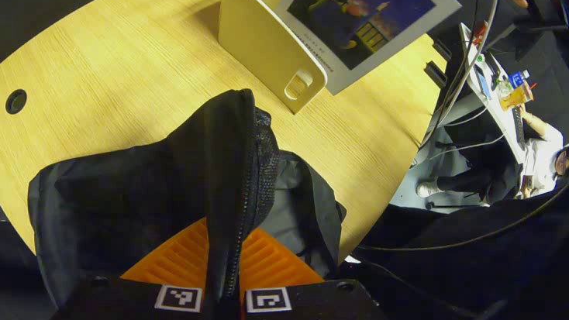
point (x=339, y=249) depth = 41.0cm.
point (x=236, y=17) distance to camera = 31.6cm.
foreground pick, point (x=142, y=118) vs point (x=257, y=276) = Point (x=257, y=276).
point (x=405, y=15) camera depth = 19.9cm.
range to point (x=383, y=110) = 50.0cm.
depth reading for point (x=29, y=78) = 26.1cm.
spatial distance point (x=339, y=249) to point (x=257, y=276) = 36.2cm.
